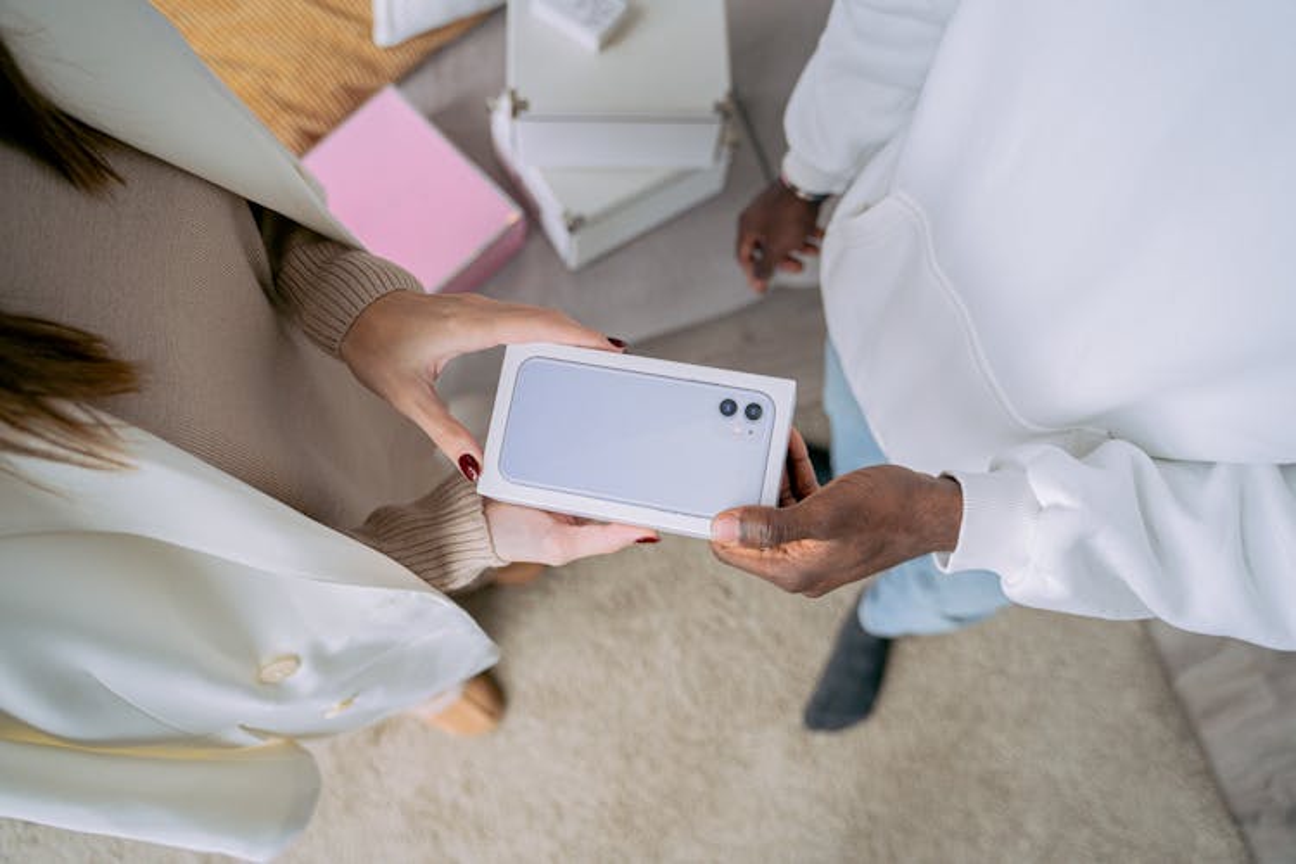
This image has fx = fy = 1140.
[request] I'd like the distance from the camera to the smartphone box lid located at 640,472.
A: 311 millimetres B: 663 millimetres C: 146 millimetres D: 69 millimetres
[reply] B: 663 millimetres
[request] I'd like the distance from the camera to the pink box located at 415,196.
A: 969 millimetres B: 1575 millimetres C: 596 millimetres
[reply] A: 969 millimetres
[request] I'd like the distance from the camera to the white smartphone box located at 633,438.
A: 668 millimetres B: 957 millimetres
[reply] A: 668 millimetres
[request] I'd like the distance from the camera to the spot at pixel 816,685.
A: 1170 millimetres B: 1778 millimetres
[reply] A: 1170 millimetres
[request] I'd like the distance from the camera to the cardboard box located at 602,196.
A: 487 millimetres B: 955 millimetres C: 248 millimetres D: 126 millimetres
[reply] B: 955 millimetres
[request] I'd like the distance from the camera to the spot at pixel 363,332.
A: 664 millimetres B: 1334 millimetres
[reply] A: 664 millimetres
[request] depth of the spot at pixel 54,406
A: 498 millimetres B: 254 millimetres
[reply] A: 498 millimetres
